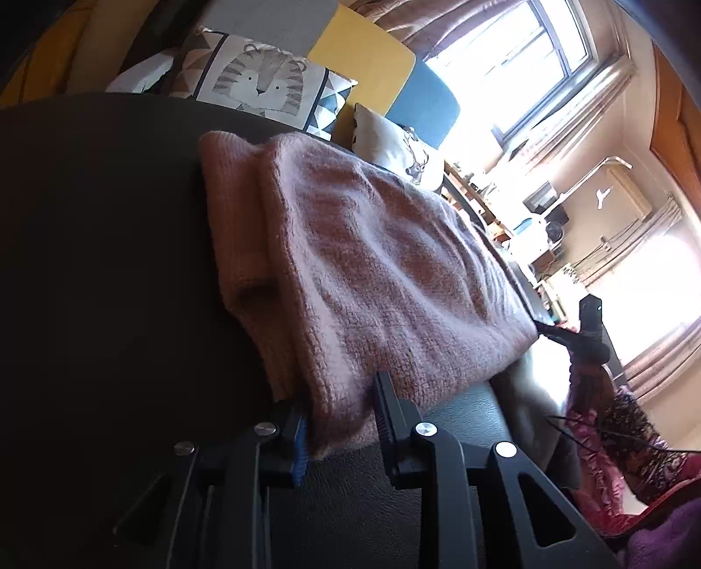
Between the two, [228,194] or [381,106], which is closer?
[228,194]

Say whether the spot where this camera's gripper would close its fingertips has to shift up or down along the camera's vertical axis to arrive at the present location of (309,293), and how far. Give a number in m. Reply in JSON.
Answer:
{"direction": "up", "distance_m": 0.039}

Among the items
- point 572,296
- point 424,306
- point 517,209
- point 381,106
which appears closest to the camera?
point 424,306

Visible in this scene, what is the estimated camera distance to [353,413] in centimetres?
10.0

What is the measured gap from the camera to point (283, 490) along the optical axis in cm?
9.3

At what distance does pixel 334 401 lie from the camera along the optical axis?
0.093m

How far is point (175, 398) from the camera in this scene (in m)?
0.090

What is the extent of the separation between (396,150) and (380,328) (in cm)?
84.1

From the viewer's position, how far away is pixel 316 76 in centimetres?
53.3

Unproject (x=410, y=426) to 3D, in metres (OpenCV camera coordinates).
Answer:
(0.021, 0.039, 0.077)

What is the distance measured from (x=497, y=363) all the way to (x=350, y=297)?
0.147 meters

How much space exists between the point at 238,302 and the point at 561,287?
10.905 ft

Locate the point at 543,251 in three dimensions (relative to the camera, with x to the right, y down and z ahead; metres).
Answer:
(1.944, -0.517, 2.073)

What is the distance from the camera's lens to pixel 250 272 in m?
0.118

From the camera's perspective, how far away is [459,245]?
0.236 meters

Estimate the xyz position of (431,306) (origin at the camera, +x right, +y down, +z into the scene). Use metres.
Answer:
(0.057, 0.001, 0.171)

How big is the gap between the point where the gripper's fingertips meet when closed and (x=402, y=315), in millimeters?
44

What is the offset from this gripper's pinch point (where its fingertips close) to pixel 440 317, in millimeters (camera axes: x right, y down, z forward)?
(62, -26, 36)

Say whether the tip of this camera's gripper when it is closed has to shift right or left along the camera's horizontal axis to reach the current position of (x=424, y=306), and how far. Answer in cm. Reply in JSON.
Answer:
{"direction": "right", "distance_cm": 4.9}

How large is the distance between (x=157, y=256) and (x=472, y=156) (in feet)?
5.969

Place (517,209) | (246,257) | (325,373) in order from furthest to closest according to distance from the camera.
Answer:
(517,209) → (246,257) → (325,373)

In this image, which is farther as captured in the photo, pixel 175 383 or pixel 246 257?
pixel 246 257

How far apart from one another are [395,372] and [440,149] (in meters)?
1.312

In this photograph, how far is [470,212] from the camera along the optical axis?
0.952m

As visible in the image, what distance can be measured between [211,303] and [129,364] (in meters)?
0.053

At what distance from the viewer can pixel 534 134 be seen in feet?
4.070

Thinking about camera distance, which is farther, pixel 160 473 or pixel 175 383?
pixel 175 383
